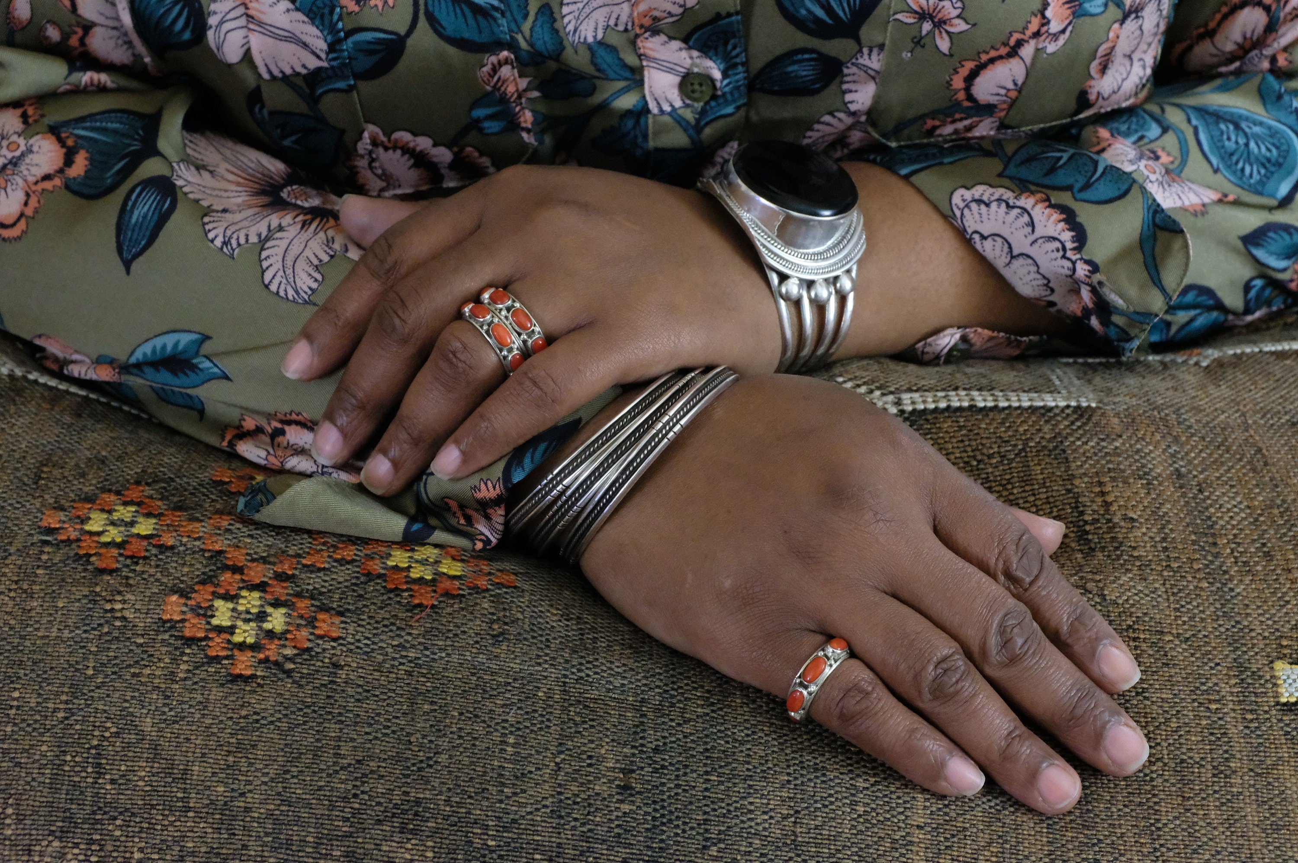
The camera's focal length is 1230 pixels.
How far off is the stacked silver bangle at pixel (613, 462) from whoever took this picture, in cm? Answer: 30
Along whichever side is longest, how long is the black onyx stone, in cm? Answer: 3
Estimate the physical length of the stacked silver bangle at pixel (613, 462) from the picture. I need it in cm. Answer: 6
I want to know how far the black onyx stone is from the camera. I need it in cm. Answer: 32
